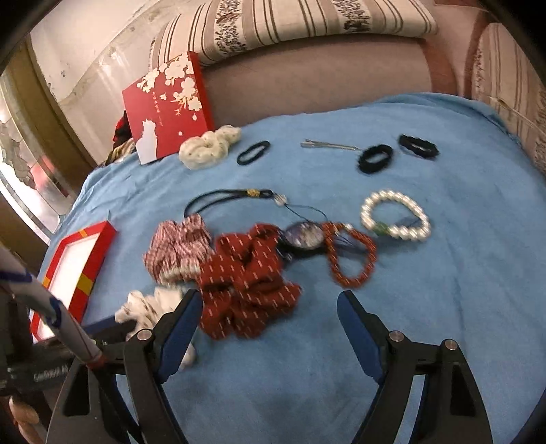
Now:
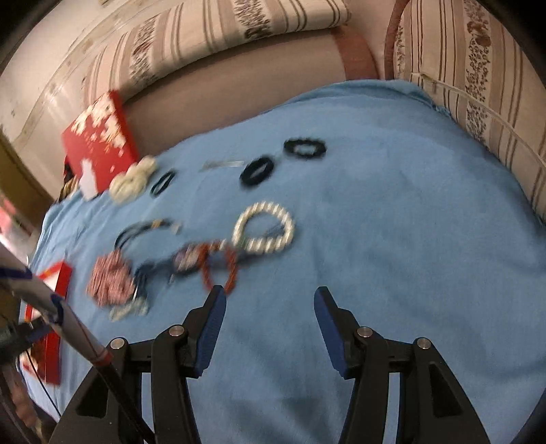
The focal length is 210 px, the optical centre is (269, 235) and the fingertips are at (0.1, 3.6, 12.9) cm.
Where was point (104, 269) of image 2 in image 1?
[175, 236]
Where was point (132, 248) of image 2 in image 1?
[216, 215]
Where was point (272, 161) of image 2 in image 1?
[389, 151]
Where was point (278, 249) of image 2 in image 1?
[422, 239]
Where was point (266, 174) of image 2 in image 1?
[385, 163]
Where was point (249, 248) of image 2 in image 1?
[393, 233]
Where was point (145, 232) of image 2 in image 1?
[234, 201]
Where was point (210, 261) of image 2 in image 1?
[337, 243]
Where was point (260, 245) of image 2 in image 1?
[406, 232]
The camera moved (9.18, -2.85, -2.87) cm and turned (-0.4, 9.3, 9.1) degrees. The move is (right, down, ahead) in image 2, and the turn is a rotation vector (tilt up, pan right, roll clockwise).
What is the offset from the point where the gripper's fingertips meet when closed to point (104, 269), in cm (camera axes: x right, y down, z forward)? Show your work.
Same point in image 1: (175, 236)
Lens distortion: too large to triangulate
Depth by eye: about 21.8 cm
Right of the camera: about -22.5 cm
Down from the camera: about 4.7 cm
Offset = (right, down, depth) - fingertips = (-22.5, 4.7, 21.8) - (0.1, 3.6, 12.9) = (-22.6, 1.1, 8.9) cm
Between the fingers? no
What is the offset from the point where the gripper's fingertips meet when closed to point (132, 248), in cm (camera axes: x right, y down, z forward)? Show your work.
Same point in image 1: (216, 215)
Lens distortion: too large to triangulate
Depth by eye: about 26.1 cm
Right of the camera: about -20.3 cm
Down from the camera: about 1.9 cm
Offset = (right, down, depth) - fingertips = (-20.3, 1.9, 26.1) - (0.1, 3.6, 12.9) = (-20.4, -1.7, 13.2) cm
Between the fingers? no
